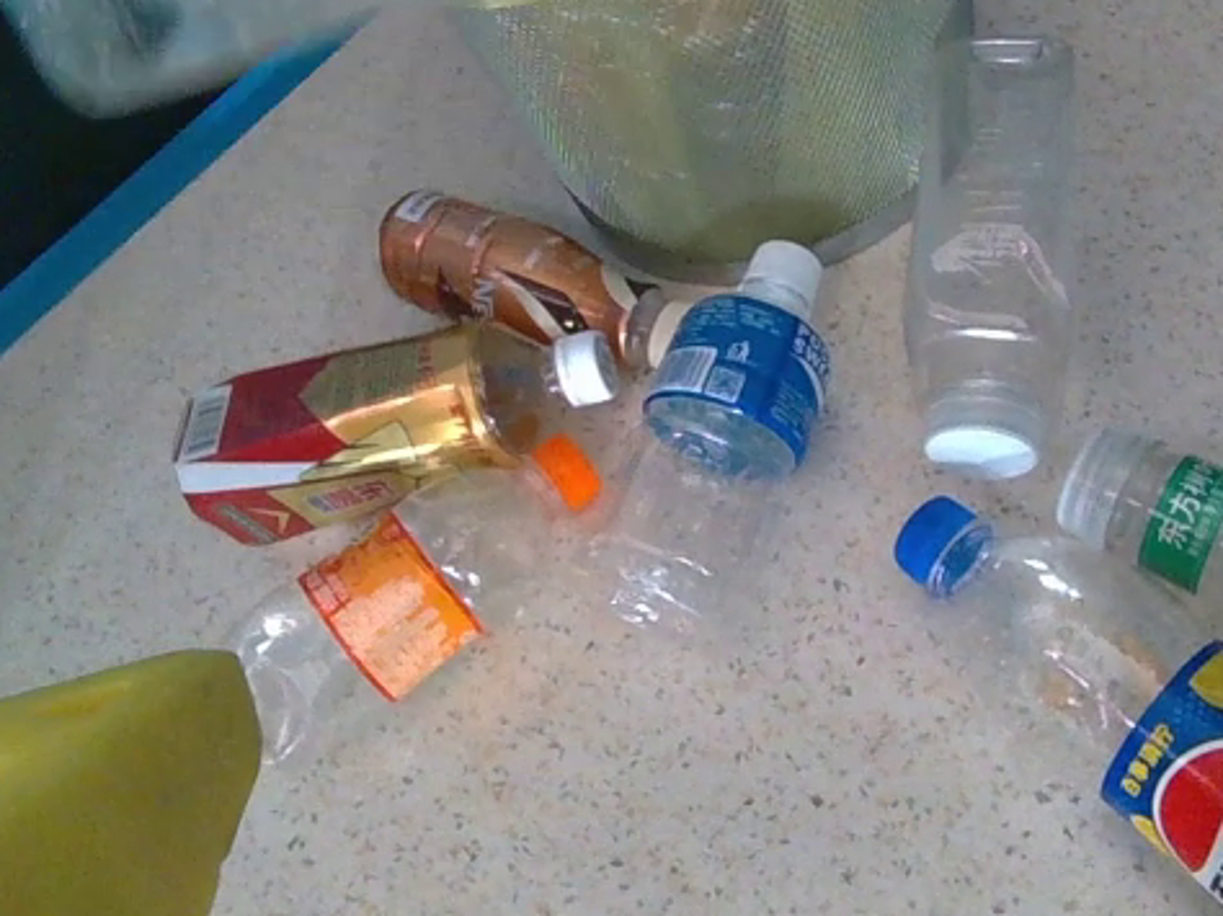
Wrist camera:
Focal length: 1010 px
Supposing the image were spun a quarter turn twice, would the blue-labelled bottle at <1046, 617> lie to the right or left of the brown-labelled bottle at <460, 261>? left
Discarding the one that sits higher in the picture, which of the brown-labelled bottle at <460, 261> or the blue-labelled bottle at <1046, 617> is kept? the blue-labelled bottle
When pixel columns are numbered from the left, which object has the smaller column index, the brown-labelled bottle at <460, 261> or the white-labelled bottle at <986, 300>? the brown-labelled bottle
